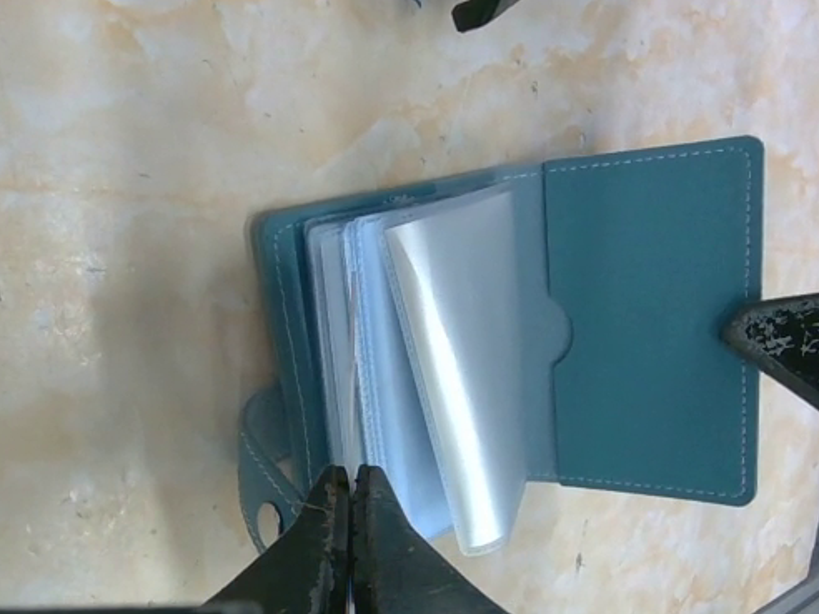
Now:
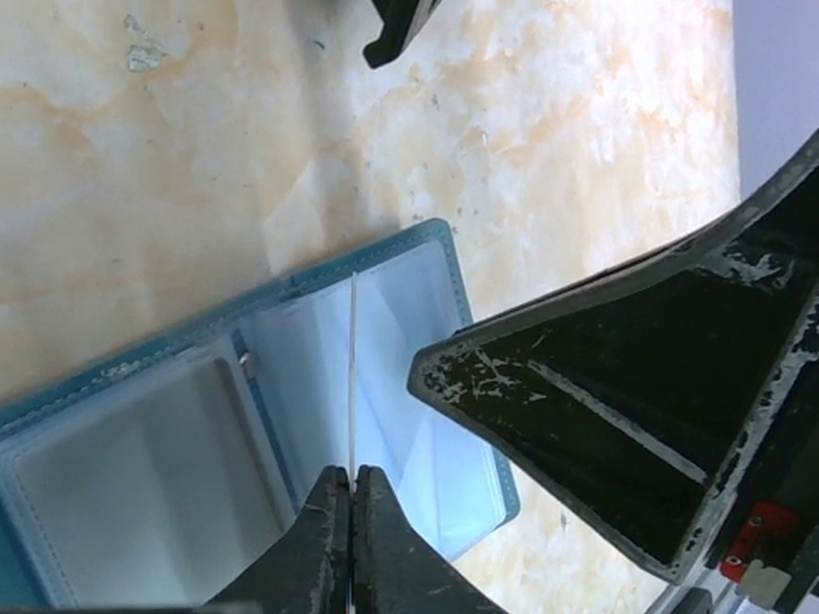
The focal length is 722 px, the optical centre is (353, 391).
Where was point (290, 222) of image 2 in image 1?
[343, 178]
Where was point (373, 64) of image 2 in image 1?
[461, 25]
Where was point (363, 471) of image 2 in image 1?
moved
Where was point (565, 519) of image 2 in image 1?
[582, 561]
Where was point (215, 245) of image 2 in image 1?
[254, 183]
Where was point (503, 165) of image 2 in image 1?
hidden
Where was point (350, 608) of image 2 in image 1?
on the gripper
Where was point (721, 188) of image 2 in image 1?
out of view
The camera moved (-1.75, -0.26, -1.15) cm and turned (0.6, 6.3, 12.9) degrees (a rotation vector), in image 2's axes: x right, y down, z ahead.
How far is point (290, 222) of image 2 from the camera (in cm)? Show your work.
Same point in image 1: (343, 178)
Lens distortion: small
Corrected for the turn = (343, 178) rotated by (-0.6, -6.3, -12.9) degrees = (217, 200)
Shift in x = 217 - 290 = -73 px
Pixels from centre = 217 - 353 = -136 px
Depth = (focal length * move right - pixels from centre * move ahead) / shift = (722 * (-1.75) - (-136) * (-1.15)) / (-73) = (-1263.5 - 156.4) / (-73) = -1419.9 / (-73) = 19.5 cm
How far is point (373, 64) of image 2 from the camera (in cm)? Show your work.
Same point in image 1: (461, 25)
Lens distortion: small
Corrected for the turn = (461, 25) rotated by (-0.6, -6.3, -12.9) degrees = (299, 30)
Shift in x = 299 - 373 = -74 px
Pixels from centre = 299 - 353 = -54 px
Depth = (focal length * move right - pixels from centre * move ahead) / shift = (722 * (-1.75) - (-54) * (-1.15)) / (-74) = (-1263.5 - 62.1) / (-74) = -1325.6 / (-74) = 17.9 cm
